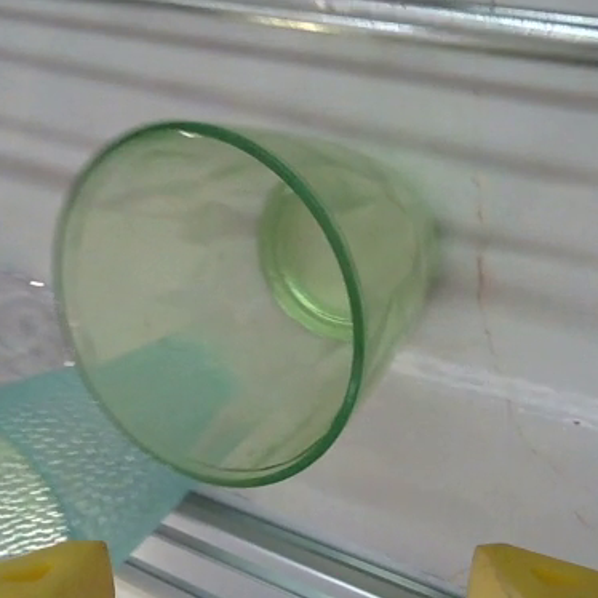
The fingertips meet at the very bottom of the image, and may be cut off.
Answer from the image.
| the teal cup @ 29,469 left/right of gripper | Left. |
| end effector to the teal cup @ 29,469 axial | 3.4 inches. |
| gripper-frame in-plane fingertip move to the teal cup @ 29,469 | Left by 3.1 inches, down by 1.9 inches. |
